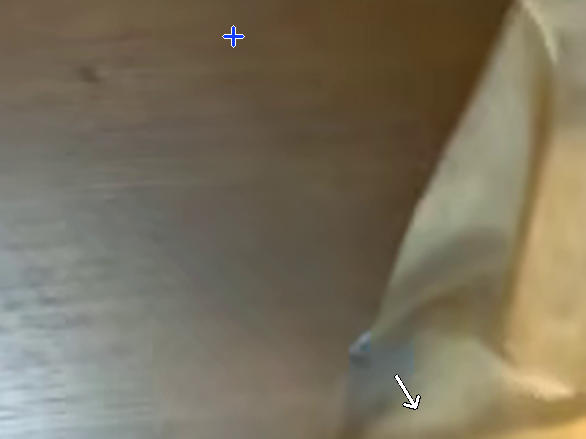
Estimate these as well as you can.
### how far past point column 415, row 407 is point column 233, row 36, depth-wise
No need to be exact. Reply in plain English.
Estimated 3 cm.

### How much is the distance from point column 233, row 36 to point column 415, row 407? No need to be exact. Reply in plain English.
About 10 cm.

